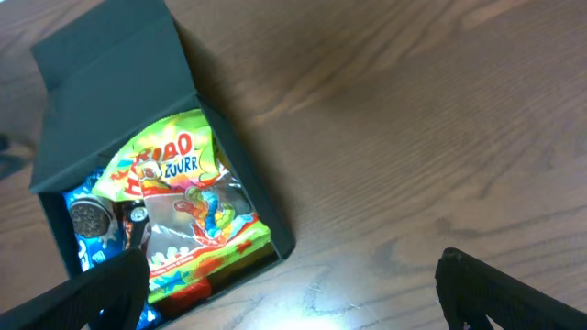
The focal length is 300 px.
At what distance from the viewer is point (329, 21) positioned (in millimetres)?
367

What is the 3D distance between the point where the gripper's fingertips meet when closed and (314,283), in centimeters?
25.6

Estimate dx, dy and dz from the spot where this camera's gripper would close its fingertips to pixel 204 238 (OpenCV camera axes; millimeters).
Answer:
(-76, 31, 166)

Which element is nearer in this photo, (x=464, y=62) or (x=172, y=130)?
(x=172, y=130)

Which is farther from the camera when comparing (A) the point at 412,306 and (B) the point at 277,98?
(B) the point at 277,98

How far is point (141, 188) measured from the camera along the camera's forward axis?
0.276 meters

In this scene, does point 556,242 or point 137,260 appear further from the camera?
point 556,242

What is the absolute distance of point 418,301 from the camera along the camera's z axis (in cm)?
31.3

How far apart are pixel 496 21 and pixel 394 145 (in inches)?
7.33

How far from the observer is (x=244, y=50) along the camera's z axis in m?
0.377

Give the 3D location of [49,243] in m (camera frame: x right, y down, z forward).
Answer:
(-0.311, 0.102, 0.379)

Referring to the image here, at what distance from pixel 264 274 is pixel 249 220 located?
0.105 metres

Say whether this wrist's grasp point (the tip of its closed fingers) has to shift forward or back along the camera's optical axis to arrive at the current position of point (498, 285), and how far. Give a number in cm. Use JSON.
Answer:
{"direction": "back", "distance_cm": 2.5}

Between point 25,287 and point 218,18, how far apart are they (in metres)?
0.424

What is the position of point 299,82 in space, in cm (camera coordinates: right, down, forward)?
(1.0, -9.8, 36.2)

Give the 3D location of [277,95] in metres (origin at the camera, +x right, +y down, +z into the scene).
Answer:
(-0.016, -0.083, 0.363)

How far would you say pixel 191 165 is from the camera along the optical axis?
0.284 m

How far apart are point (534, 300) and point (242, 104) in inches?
13.39

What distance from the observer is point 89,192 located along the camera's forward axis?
303 millimetres

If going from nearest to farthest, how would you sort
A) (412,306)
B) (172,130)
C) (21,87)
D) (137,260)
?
(137,260)
(172,130)
(412,306)
(21,87)

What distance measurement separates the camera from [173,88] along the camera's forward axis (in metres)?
0.304

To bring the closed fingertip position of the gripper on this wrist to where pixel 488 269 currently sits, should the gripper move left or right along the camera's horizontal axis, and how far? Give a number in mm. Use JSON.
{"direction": "right", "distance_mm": 52}

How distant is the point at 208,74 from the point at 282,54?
0.098 metres

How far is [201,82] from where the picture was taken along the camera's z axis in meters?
0.379

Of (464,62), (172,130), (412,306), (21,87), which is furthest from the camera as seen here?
(21,87)

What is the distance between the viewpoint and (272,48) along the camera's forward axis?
14.65 inches

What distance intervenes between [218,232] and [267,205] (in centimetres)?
7.0
